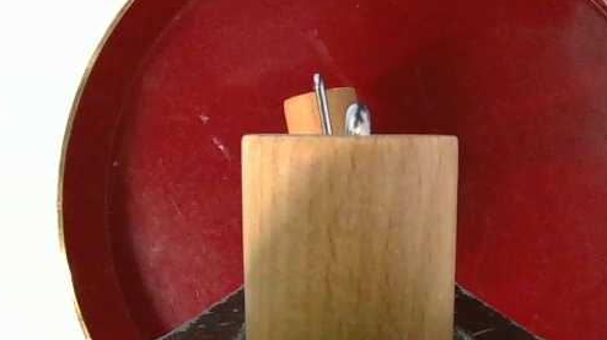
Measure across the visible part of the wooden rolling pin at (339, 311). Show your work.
Real size ≈ 3.3 cm
Edges: (246, 311), (451, 311)
Apparent size = 451 - 246 = 205 px
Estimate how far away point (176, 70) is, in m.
0.258
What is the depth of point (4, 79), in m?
0.268
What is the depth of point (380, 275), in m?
0.078
